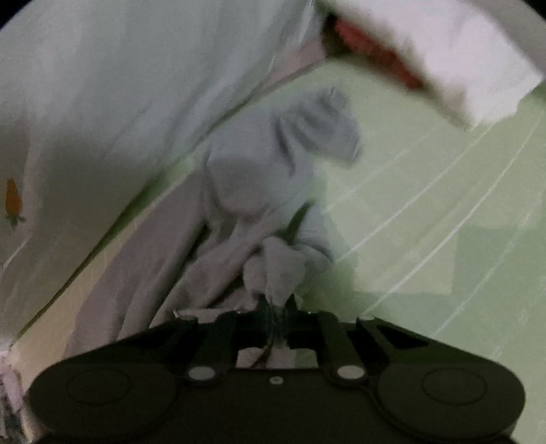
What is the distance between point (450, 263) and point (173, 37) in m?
0.352

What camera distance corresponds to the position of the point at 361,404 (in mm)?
46

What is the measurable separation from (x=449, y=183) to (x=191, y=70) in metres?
0.313

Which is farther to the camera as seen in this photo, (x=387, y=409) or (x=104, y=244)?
(x=104, y=244)

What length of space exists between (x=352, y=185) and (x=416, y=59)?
0.601 ft

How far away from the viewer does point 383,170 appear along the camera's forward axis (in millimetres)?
225

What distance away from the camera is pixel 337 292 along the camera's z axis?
7.33 inches

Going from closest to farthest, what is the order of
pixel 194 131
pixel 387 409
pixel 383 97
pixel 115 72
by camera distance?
pixel 387 409 → pixel 115 72 → pixel 383 97 → pixel 194 131

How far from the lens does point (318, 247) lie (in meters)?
0.205

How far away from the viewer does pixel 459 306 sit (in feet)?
0.481

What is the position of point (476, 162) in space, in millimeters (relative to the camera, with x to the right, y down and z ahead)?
(199, -79, 193)

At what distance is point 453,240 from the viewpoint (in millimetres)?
171

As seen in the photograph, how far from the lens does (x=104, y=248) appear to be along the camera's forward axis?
33.0 centimetres

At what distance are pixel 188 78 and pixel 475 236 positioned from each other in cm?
35.0

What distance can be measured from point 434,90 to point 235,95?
26.6cm

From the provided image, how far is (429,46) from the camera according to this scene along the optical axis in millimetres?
197

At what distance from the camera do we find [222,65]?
27.0 centimetres

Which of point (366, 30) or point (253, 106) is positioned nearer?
point (366, 30)

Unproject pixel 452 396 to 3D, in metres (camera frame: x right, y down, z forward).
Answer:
(0.039, 0.036, 0.040)

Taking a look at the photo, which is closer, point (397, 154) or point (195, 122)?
point (397, 154)

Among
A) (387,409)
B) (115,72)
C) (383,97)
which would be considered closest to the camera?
(387,409)

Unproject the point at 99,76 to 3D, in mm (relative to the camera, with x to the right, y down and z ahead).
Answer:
(-192, -173, 176)

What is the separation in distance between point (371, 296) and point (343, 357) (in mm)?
123
